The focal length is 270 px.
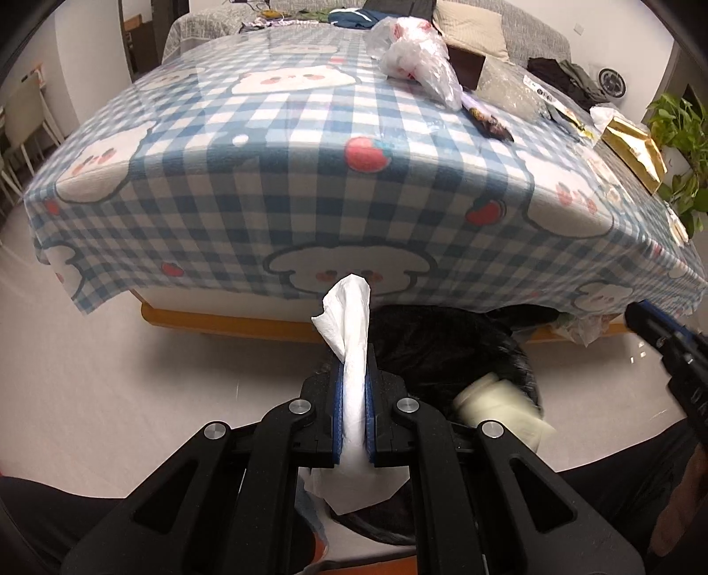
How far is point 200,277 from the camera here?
21.5 cm

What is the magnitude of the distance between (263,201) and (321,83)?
0.115m

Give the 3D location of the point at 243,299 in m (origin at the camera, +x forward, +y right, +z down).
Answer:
(0.312, -0.130, 0.010)

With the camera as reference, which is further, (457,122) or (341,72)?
(341,72)

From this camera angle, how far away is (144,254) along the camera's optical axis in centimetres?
18.3

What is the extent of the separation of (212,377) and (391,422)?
0.530 meters

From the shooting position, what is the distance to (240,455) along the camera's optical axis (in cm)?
6.0

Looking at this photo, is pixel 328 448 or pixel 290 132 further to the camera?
pixel 290 132

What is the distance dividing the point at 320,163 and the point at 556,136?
0.270 metres

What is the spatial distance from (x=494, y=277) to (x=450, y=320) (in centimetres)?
11.5

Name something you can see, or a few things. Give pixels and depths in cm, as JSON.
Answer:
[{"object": "black-lined trash bin", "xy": [442, 349], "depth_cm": 34.2}, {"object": "white tissue", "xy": [349, 319], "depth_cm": 11.8}]

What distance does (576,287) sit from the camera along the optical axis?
0.239 metres

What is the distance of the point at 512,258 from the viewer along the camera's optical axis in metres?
0.185

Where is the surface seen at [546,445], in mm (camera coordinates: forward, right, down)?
(458, 480, 380)

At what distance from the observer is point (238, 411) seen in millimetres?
466

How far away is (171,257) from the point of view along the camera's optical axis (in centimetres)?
18.8

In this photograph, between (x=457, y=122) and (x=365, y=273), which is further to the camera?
(x=365, y=273)

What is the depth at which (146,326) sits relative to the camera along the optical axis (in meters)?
0.516
